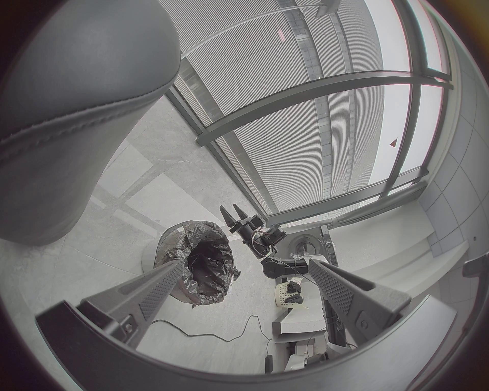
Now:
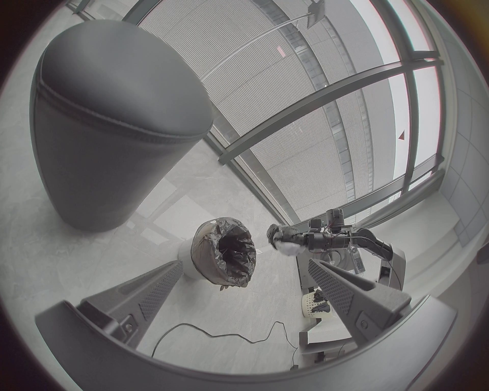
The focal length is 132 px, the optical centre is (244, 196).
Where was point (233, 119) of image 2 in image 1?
[218, 94]
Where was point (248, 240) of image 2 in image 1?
[225, 246]
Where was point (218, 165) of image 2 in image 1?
[196, 146]
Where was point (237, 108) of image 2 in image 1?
[224, 82]
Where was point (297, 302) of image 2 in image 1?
[270, 293]
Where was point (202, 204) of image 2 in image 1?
[171, 194]
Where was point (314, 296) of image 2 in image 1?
[287, 287]
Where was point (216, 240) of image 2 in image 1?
[184, 257]
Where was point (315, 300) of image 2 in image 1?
[288, 291]
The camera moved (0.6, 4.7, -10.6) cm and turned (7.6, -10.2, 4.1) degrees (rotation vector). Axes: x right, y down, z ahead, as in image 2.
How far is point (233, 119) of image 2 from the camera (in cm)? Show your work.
Match in image 1: (218, 94)
Lens distortion: too large to triangulate
Depth ~ 91.2 cm
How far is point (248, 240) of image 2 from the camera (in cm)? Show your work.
Match in image 1: (225, 246)
Lens distortion: small
Without the rotation = (225, 246) rotated by (-7.6, 10.2, -4.1) degrees = (253, 267)
Disparity in y = 267 - 240 = 27 px
Pixels from centre = 267 - 196 = 71 px
Depth = (focal length * move down - pixels from centre * move ahead) / disparity = (132 * 4.7 - 71 * (-10.6)) / 27 = (620.4 - (-752.6)) / 27 = 1373 / 27 = 50.9 cm
